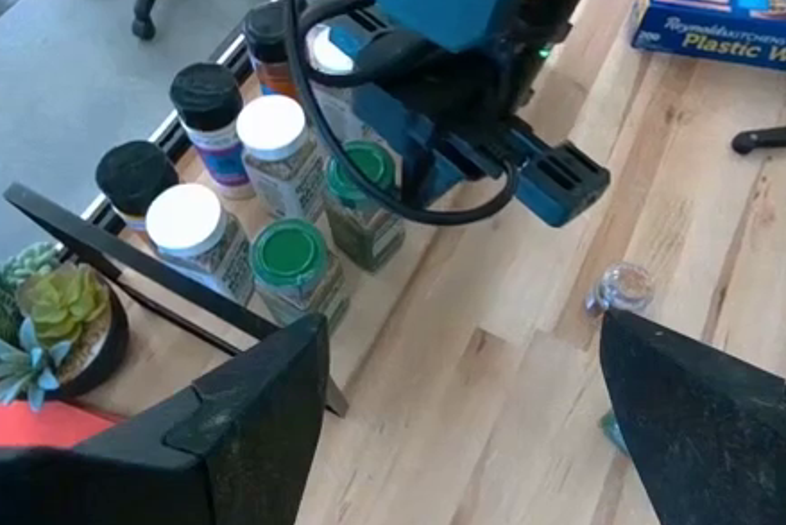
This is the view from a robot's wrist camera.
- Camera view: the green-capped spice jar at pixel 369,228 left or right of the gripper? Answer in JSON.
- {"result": "left"}
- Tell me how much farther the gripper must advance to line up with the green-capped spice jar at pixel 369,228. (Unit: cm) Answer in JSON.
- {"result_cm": 27.4}
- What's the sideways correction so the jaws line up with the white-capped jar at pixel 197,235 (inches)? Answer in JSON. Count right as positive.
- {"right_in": -5.2}
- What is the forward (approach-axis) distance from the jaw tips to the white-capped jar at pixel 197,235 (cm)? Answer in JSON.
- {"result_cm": 22.3}
